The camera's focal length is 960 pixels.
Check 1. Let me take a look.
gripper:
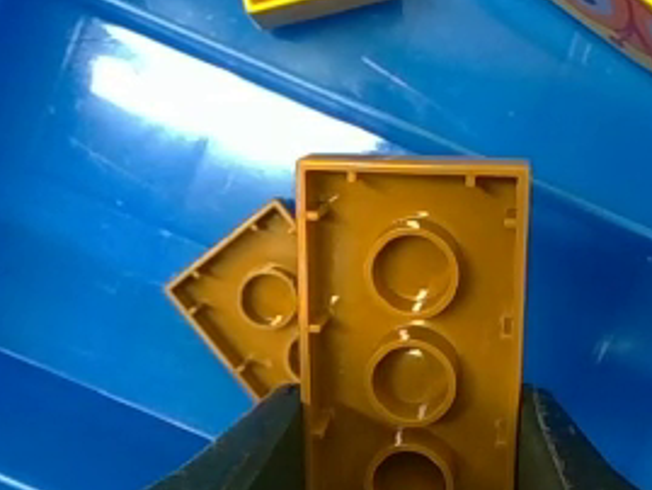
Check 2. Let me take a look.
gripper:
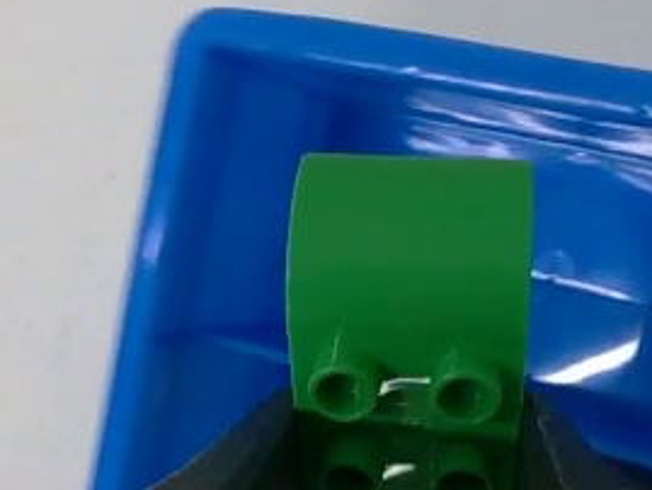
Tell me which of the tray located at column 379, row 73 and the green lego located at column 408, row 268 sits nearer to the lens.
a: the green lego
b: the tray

a

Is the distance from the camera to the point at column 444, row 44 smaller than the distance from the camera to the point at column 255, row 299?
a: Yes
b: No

a

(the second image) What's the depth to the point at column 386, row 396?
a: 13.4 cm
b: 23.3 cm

a

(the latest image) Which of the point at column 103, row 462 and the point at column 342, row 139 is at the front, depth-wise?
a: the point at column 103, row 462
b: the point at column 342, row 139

a

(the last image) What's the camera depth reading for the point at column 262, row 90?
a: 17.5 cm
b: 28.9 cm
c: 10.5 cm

b

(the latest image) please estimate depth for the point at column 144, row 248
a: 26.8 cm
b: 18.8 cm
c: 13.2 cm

a

